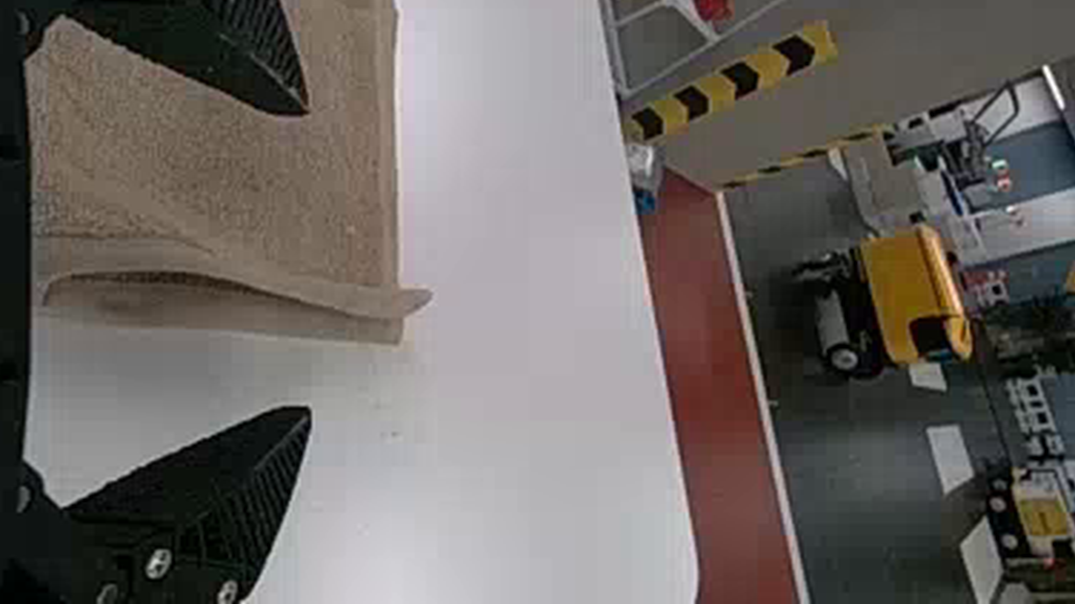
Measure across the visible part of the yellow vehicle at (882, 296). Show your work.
Physical size ≈ 73.9 cm
Opposite edges: (865, 241), (903, 364)
Size in the image = √((903 − 865)² + (364 − 241)²) = 129 px
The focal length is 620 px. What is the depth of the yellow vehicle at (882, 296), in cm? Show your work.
Depth = focal length × physical size ÷ size in the image = 620 × 73.9 ÷ 129 = 355.2 cm
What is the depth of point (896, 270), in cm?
354.0
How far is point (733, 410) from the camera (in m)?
2.527
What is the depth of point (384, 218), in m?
0.313
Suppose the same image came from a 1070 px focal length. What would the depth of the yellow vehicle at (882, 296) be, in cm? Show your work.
Depth = focal length × physical size ÷ size in the image = 1070 × 73.9 ÷ 129 = 613.0 cm
